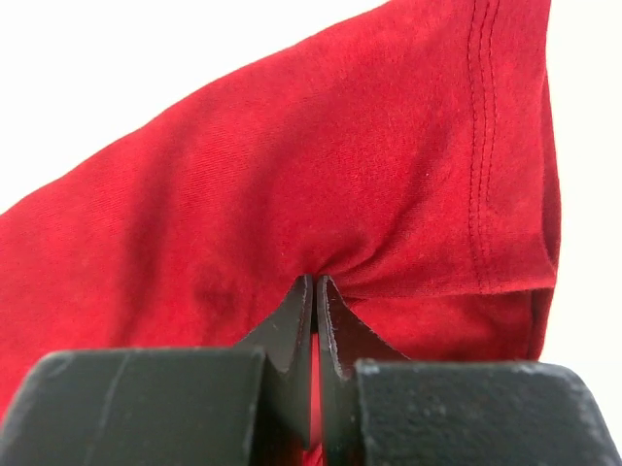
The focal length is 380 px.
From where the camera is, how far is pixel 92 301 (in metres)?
0.143

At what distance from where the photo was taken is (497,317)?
0.157 meters

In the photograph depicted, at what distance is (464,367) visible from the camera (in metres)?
0.033

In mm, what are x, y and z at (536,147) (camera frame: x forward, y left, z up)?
(130, -75, 32)

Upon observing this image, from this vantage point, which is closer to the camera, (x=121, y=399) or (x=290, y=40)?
(x=121, y=399)

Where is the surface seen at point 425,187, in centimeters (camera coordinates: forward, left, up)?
(13.5, -3.7, 1.8)

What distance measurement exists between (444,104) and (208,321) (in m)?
0.118

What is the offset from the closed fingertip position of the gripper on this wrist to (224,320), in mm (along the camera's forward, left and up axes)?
(3, 36, -15)

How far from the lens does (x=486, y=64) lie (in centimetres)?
12.0

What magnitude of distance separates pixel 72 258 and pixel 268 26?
10.5 cm

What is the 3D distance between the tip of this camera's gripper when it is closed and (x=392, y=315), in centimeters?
3.4

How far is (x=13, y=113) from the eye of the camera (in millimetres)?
117

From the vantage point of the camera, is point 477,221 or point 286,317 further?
point 477,221

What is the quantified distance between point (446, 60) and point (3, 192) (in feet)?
0.500

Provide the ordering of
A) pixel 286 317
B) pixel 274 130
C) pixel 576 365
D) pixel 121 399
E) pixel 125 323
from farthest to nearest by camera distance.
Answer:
1. pixel 576 365
2. pixel 125 323
3. pixel 274 130
4. pixel 286 317
5. pixel 121 399

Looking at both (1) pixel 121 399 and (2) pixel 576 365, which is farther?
(2) pixel 576 365

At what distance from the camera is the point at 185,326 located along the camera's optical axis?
152 mm

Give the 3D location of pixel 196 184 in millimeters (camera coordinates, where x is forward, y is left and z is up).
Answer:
(130, 42, 19)

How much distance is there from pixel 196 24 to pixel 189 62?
11mm

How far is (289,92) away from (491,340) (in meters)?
0.126

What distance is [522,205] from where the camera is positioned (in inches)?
5.35

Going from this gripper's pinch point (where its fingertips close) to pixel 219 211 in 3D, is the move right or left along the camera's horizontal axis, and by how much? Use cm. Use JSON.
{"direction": "left", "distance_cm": 3.3}

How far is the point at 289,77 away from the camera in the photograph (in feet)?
0.394

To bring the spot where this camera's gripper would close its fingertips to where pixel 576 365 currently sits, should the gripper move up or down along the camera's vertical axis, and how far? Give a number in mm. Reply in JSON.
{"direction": "down", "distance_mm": 50}

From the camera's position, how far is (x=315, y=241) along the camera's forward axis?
0.140 m

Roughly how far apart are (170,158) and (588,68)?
0.146 m

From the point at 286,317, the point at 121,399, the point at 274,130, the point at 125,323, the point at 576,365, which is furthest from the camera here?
the point at 576,365
